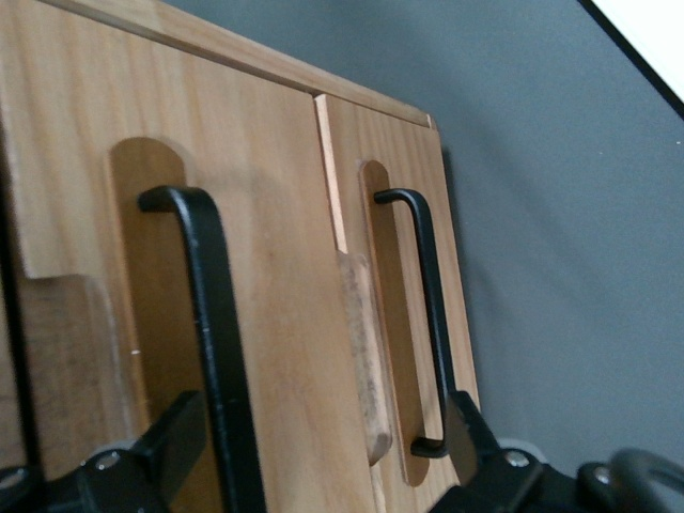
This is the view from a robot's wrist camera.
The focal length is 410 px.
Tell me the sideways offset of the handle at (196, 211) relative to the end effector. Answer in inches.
Just about 1.5 in left.

